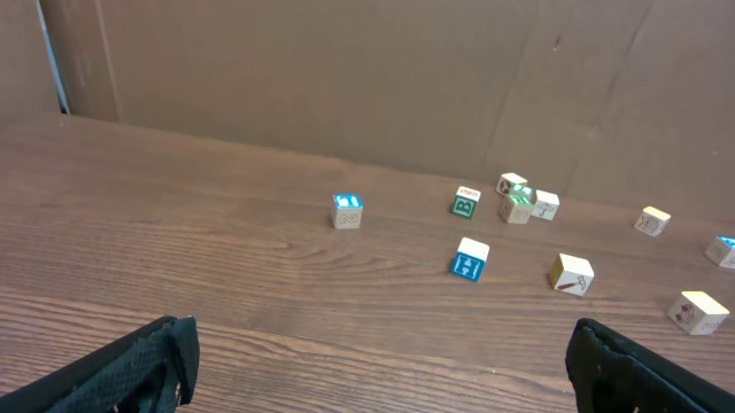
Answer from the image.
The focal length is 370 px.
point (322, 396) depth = 25.4 centimetres
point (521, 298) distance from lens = 37.5 centimetres
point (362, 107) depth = 58.6 centimetres
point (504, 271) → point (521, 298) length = 4.4 centimetres
